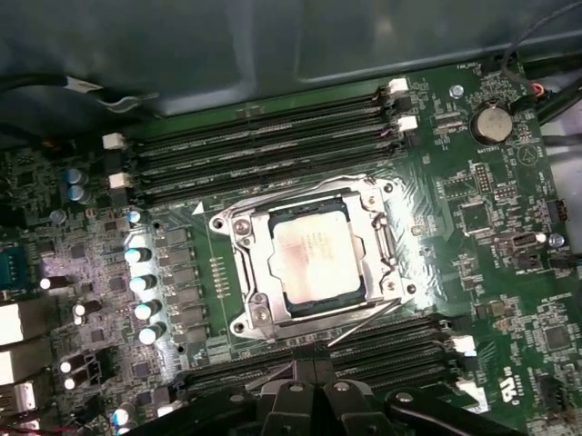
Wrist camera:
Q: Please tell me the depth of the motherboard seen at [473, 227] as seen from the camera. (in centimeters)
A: 19.9
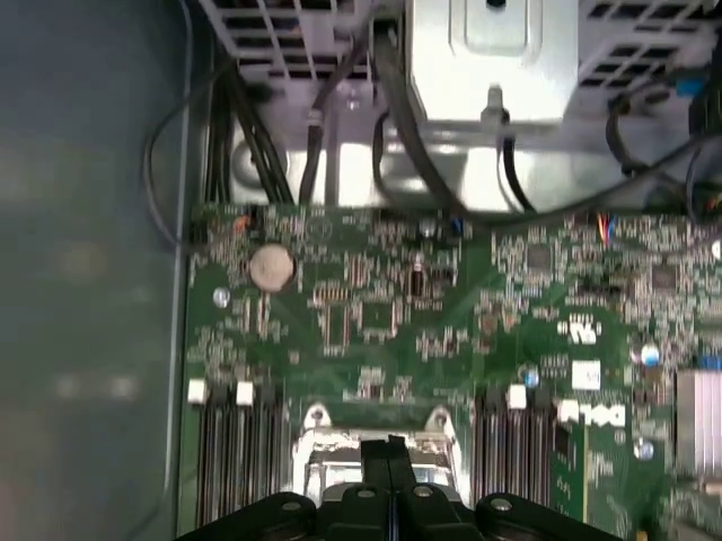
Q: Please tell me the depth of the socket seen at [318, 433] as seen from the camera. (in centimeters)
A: 19.8
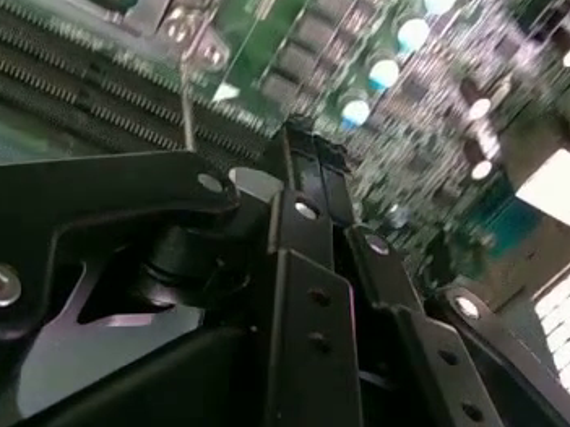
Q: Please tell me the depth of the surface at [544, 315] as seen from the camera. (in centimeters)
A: 19.3
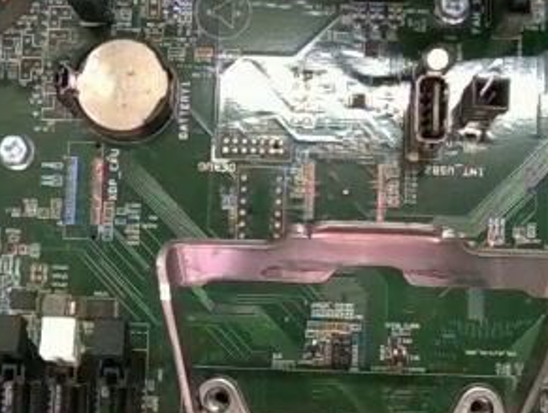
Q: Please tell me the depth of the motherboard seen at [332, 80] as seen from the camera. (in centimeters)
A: 16.7
